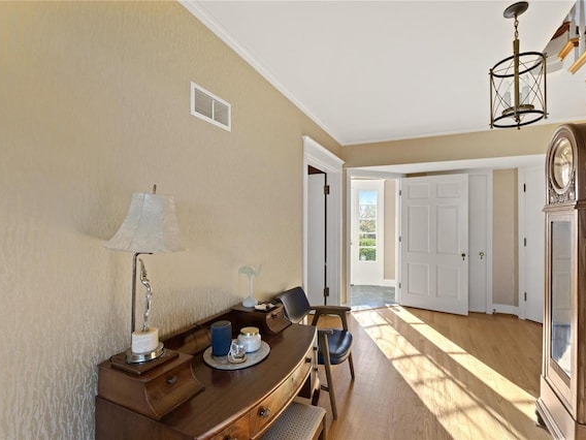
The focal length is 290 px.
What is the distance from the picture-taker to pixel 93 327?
113 cm

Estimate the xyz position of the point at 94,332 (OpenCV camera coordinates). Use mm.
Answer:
(-747, 423, 1138)

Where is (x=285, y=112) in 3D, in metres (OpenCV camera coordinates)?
(-0.06, -0.94, 2.56)

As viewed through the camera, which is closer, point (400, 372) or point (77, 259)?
point (77, 259)

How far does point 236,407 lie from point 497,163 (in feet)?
13.7

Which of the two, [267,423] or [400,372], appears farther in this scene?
[400,372]

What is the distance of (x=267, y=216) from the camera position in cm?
228

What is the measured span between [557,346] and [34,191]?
272 cm

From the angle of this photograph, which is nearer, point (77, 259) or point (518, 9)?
point (77, 259)

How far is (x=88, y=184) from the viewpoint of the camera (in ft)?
3.65

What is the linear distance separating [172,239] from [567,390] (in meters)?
2.21

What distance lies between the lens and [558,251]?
1747mm

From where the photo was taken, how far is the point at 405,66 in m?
2.12

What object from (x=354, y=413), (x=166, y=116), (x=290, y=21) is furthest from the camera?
(x=354, y=413)

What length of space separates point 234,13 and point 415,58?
123cm

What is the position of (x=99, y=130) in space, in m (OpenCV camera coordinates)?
(-0.74, -0.34, 1.15)

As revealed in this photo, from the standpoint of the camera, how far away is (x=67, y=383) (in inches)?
41.5

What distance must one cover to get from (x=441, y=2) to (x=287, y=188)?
63.2 inches

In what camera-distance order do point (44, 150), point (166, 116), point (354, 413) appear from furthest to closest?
point (354, 413)
point (166, 116)
point (44, 150)

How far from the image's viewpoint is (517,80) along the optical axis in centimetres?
128

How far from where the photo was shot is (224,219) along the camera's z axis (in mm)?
1804

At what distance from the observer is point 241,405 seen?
1.03m

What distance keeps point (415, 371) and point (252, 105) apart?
2.60 m
